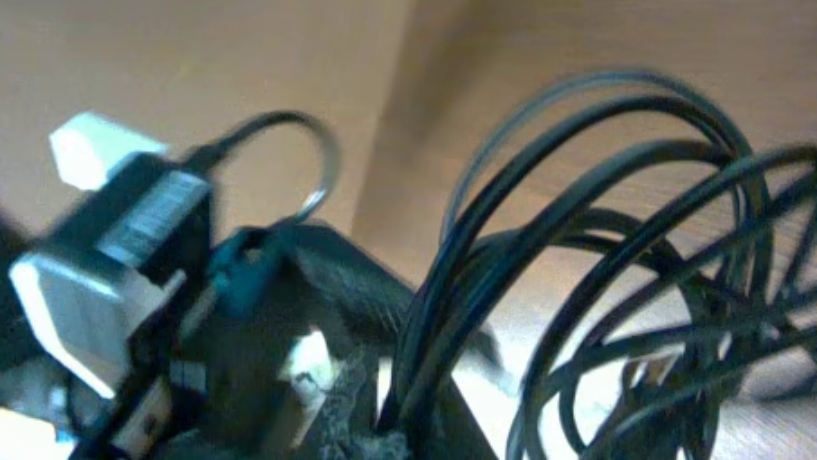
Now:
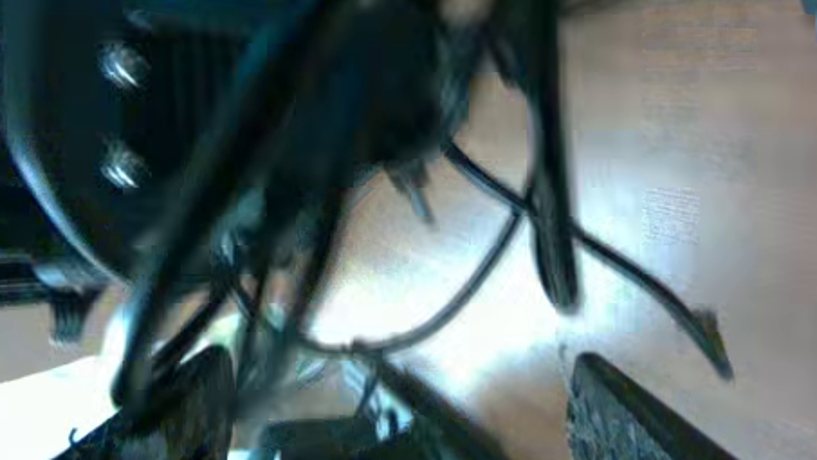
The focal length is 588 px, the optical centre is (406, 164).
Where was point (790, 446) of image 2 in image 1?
out of view
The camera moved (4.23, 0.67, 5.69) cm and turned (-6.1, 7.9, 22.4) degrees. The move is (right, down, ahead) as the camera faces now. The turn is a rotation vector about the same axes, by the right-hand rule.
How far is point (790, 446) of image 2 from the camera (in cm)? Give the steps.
In image 1: out of view, so can't triangulate
Depth by eye ≈ 26.7 cm
